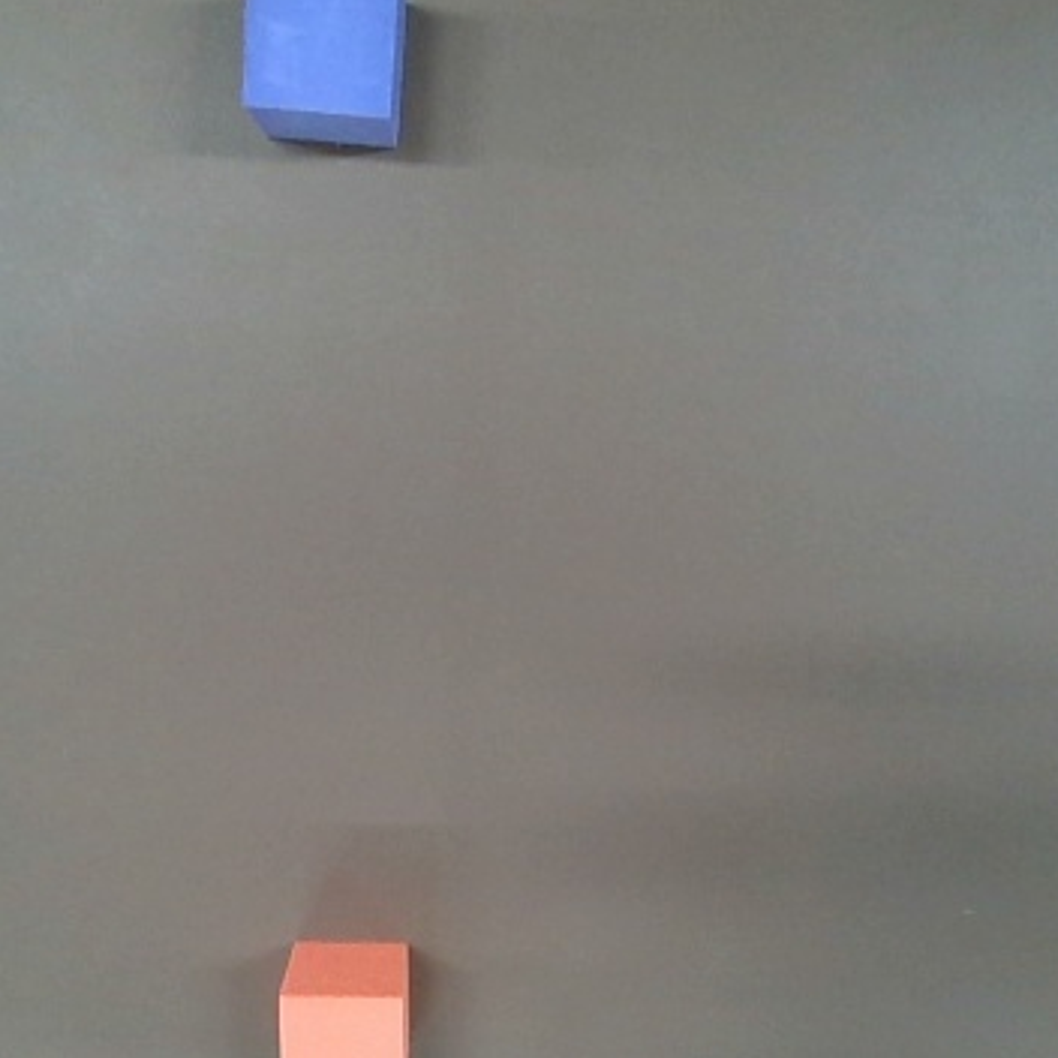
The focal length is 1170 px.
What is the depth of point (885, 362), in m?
0.539
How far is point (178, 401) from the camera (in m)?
0.547
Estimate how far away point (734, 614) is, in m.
0.569
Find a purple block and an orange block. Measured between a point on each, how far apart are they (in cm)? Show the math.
Purple block: at (323, 40), depth ≈ 45.5 cm
Orange block: at (347, 1026), depth ≈ 56.8 cm
Gap in the image plane ≈ 42.3 cm
Depth gap = 56.8 - 45.5 = 11.3 cm
Total distance = sqrt(gap in the image plane^2 + depth gap^2) = sqrt(42.3^2 + 11.3^2) = 43.8 cm
